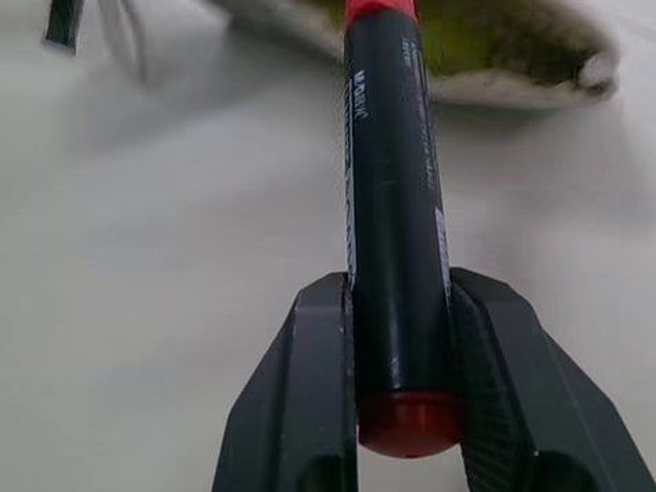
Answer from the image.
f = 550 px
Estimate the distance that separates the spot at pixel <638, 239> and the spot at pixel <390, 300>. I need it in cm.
Straight line: 13.8 cm.
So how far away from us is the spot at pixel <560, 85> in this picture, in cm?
Somewhere near 22.9 cm.
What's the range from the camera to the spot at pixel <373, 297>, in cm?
I'd say 8.7 cm.
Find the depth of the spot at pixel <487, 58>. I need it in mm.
About 233 mm from the camera.
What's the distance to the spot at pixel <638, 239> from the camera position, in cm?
Roughly 18.3 cm.
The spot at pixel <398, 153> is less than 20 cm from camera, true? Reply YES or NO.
YES.
